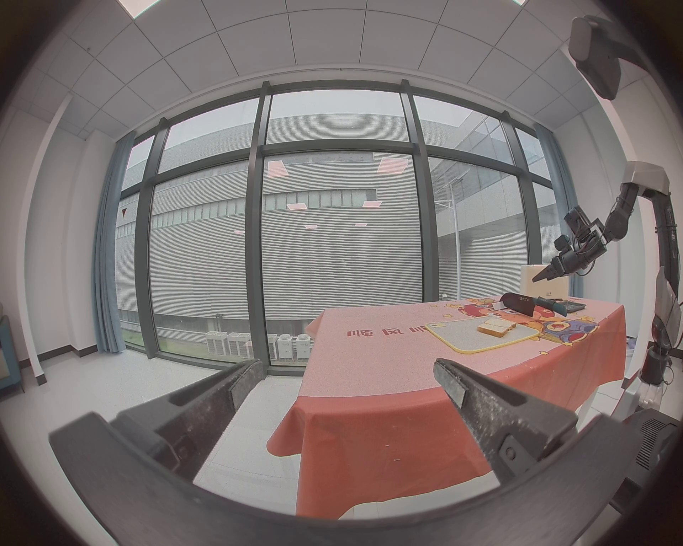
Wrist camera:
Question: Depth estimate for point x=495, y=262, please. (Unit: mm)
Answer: 1506 millimeters.

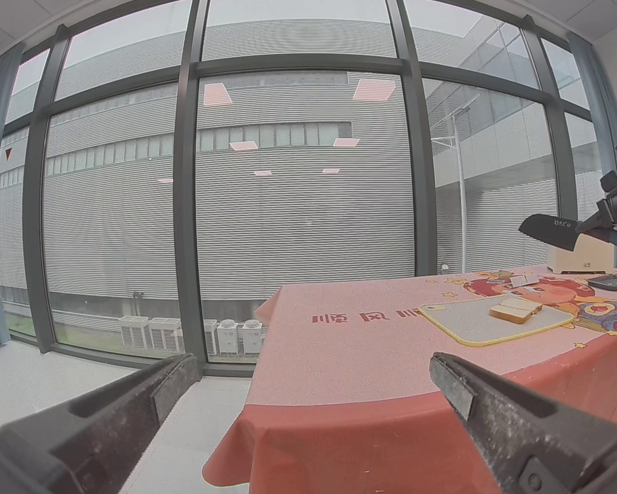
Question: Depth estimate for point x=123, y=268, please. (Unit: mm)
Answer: 1489 millimeters.

